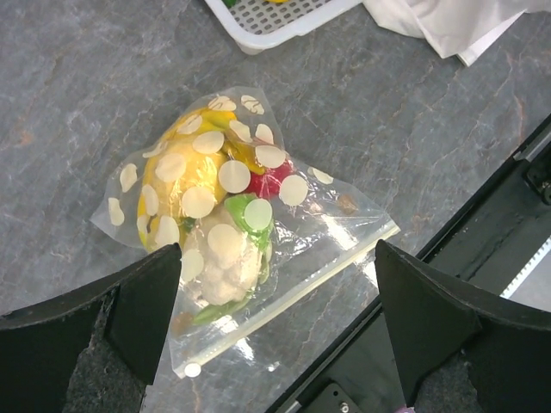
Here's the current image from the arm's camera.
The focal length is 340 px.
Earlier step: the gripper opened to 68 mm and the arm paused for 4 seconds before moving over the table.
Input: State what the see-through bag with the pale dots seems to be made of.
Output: It seems to be made of clear, flexible plastic.
Input: What's the straight distance from the surface at (182,122) over to the zipper at (293,297) in m? Leave out the unit.
Output: 0.210
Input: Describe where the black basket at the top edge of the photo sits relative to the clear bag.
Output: Above the bag, but the basket is white.
Input: I want the one farther from the camera, the surface at (71,281) or the zipper at (293,297).
Output: surface at (71,281)
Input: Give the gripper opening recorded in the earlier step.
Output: The gripper opening was recorded as 68 mm.
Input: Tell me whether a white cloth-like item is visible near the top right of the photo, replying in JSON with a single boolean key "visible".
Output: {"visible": true}
